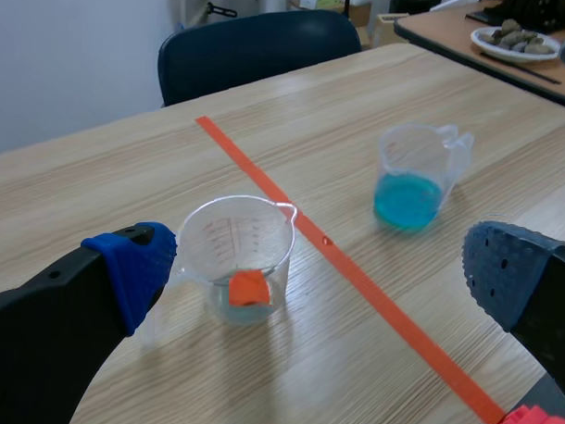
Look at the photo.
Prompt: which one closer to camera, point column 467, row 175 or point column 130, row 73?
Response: Point column 467, row 175.

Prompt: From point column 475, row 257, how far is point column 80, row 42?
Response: 1.519 meters.

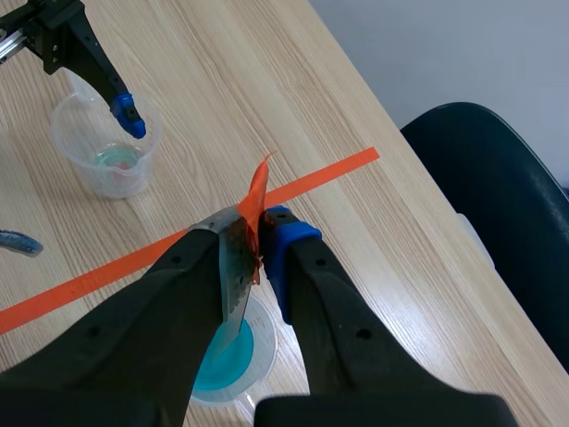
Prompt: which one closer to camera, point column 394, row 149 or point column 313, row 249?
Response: Point column 313, row 249.

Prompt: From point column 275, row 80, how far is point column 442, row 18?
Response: 0.646 meters.

